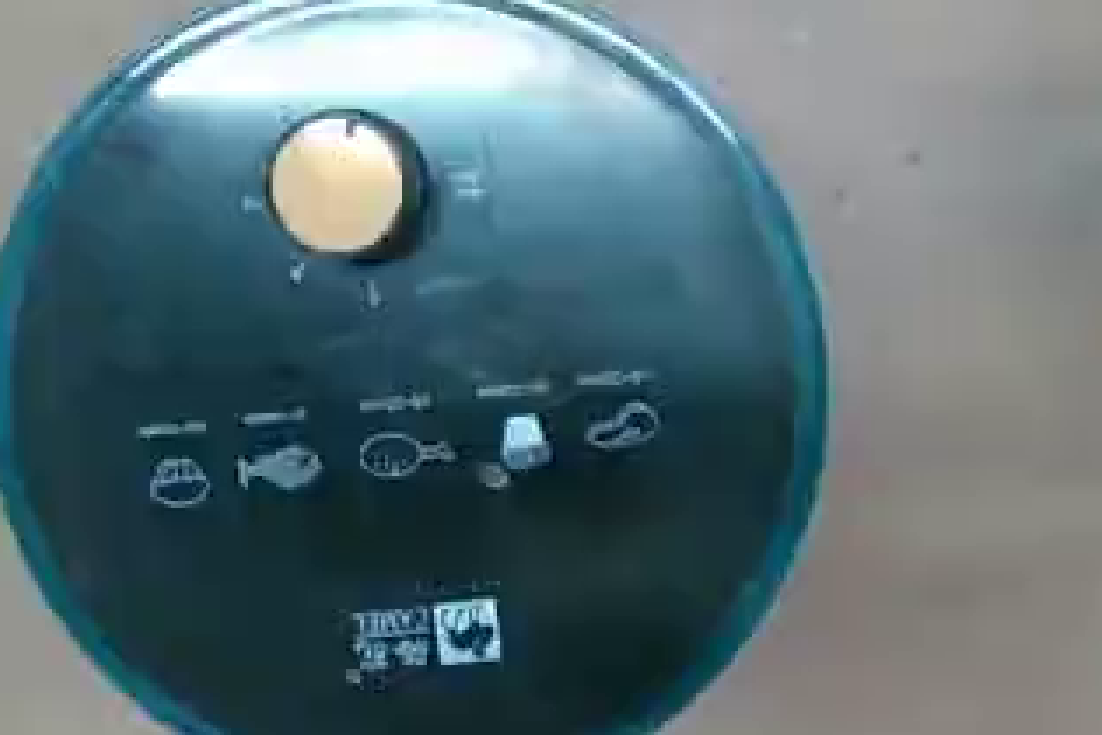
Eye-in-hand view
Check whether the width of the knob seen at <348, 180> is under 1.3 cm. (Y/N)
N
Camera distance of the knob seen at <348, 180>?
Approx. 30.5 cm
